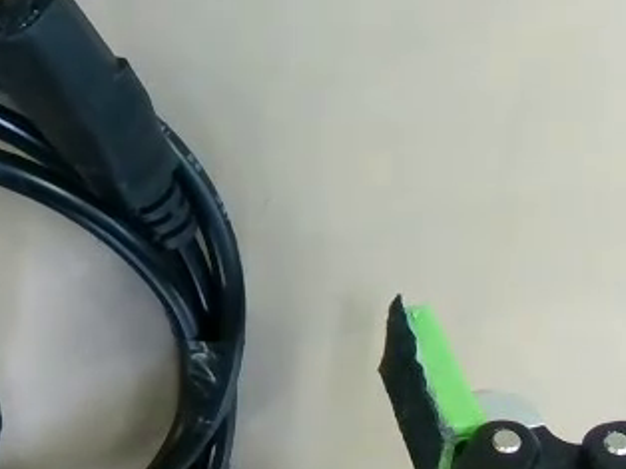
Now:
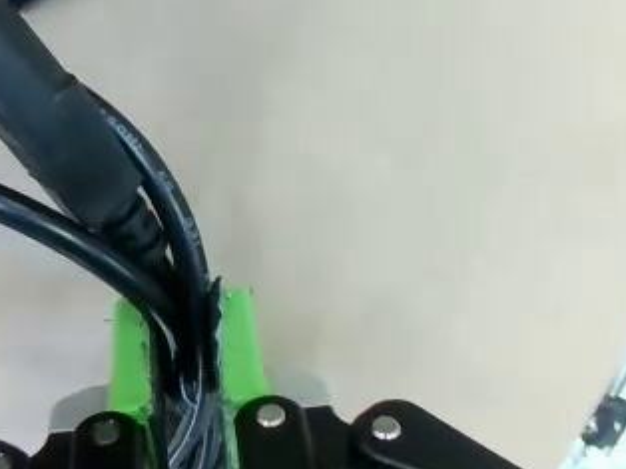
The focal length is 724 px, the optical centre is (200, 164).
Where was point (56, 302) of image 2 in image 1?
out of view
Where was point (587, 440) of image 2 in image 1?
out of view
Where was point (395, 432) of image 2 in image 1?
on the gripper
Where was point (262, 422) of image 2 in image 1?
on the gripper
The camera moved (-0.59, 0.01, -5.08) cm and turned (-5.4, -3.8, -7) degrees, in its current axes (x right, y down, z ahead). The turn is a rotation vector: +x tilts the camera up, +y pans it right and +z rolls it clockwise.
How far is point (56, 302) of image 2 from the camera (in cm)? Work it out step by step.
Match in image 1: out of view, so can't triangulate
Depth ≈ 22.9 cm
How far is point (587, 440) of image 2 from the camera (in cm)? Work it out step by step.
Match in image 1: out of view, so can't triangulate
Depth ≈ 43.3 cm
